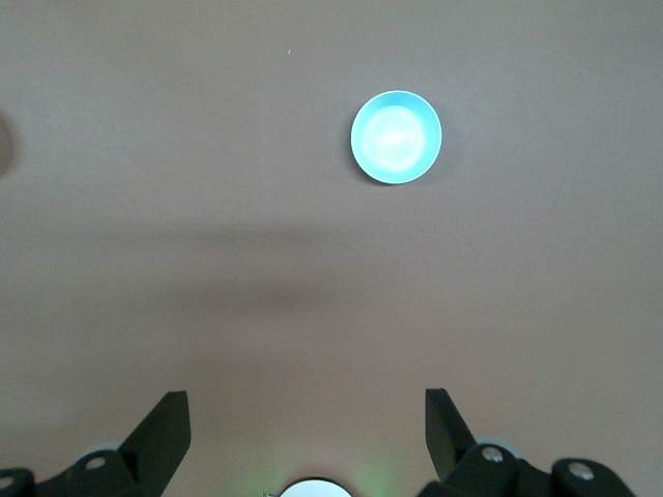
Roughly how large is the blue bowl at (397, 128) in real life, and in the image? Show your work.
Actual span ≈ 12.4 cm
Edges: (396, 91), (396, 183)
Span in pixels = 183 - 91 = 92 px
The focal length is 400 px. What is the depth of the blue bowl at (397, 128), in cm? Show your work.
Depth = focal length × actual span / span in pixels = 400 × 12.4 / 92 = 53.9 cm
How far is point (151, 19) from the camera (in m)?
0.551
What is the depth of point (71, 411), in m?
0.681
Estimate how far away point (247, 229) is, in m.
0.604
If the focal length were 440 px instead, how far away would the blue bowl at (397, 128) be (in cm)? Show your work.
Depth = focal length × actual span / span in pixels = 440 × 12.4 / 92 = 59.3 cm
